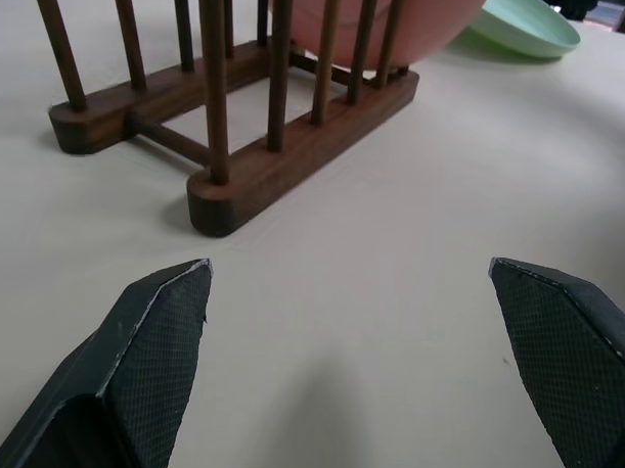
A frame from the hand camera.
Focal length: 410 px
(1) Could you estimate how far the point at <228, 427> is from the camera in cm? Format: JSON
Solution: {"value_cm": 10.4}
(2) Could you estimate how far the point at <154, 255> is from the camera in cm? Format: JSON
Solution: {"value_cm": 14.7}
(3) Could you estimate how far the point at <368, 277> is from the camera in cm? Format: JSON
Solution: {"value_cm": 15.3}
(4) Could you estimate how far the point at <283, 111> is from the camera in cm? Format: JSON
Solution: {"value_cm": 16.8}
(5) Could you estimate how far the point at <363, 195> is from the camera in cm? Format: JSON
Solution: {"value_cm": 19.2}
